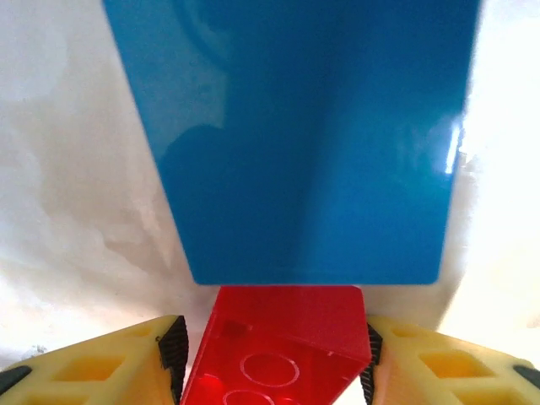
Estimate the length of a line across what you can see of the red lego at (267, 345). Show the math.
Actual span ≈ 3.4 cm
Edges: (201, 345), (369, 345)
Span in the image = 369 − 201 = 168 px
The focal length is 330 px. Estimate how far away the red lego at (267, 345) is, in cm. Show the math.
Distance from the camera = focal length × actual span ÷ span in the image = 330 × 3.4 ÷ 168 = 6.7 cm
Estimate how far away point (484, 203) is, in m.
0.067
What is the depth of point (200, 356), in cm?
7.0
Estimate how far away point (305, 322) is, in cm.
6.5
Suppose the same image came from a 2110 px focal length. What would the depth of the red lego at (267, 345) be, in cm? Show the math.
Distance from the camera = focal length × actual span ÷ span in the image = 2110 × 3.4 ÷ 168 = 42.7 cm
